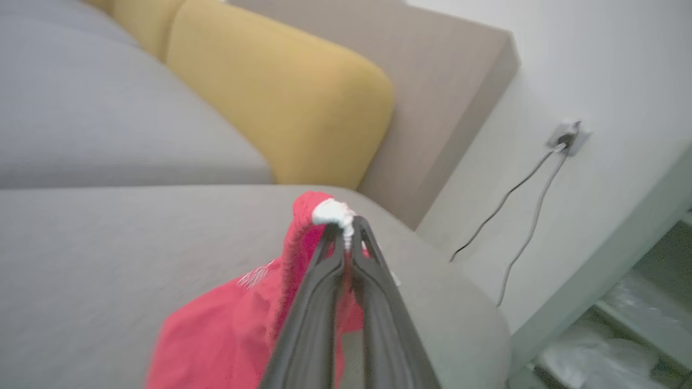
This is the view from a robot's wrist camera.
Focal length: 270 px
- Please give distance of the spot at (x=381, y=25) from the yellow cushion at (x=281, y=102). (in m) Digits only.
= 0.482
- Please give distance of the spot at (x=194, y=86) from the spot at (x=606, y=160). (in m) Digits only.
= 1.442
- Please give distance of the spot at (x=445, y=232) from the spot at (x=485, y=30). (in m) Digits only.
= 0.665
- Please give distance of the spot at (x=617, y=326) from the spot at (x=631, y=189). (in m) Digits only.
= 0.390
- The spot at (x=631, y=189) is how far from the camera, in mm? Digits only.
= 689
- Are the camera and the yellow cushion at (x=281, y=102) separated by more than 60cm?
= yes
